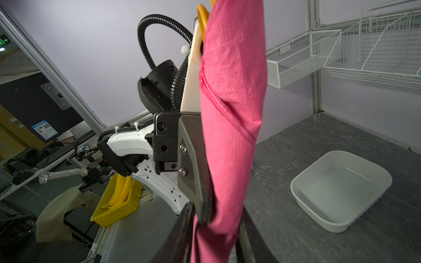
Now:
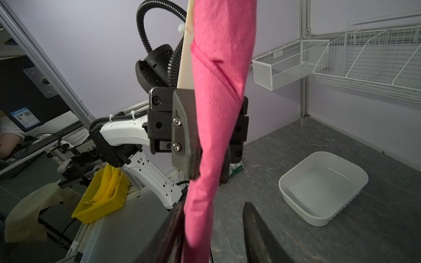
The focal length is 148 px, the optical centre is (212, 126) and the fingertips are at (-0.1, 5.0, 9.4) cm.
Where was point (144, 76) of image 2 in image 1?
[146, 93]
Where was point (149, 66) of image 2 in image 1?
[151, 83]
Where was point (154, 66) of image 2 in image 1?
[156, 83]
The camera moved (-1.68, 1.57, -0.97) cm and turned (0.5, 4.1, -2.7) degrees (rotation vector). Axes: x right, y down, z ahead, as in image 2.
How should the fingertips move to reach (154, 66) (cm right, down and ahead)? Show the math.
Match in image 1: (156, 83)
Lens distortion: small, but non-square pixels can throw off triangulation
Depth by eye ≈ 19.7 cm
Right of the camera ≈ -7.7 cm
Down from the camera ≈ -7.5 cm
Offset = (right, down, depth) − fingertips = (-7.7, -7.5, 19.7) − (-0.1, 5.0, 9.4) = (-7.6, -12.5, 10.3) cm
If I closed now, would that point be between the fingertips? no
